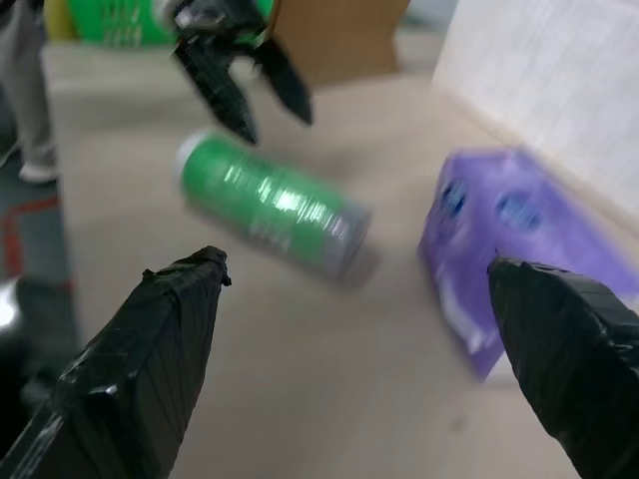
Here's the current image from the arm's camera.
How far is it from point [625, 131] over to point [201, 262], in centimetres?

roughly 43.0 centimetres

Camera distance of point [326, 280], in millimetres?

275 millimetres or so.

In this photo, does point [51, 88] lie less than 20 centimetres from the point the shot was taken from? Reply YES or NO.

NO

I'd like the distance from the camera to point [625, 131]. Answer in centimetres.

It's 36.4 centimetres away.

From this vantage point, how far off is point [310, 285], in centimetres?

That's 27.1 centimetres.

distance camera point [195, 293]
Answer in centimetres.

Depth: 7.9 centimetres.

